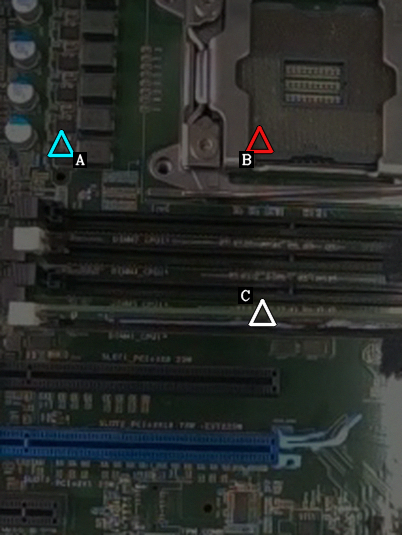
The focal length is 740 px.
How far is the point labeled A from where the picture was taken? Estimated at 23.8 cm.
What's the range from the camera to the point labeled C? Roughly 23.2 cm.
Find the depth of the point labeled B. 23.8 cm from the camera.
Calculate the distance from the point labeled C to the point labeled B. About 5.4 cm.
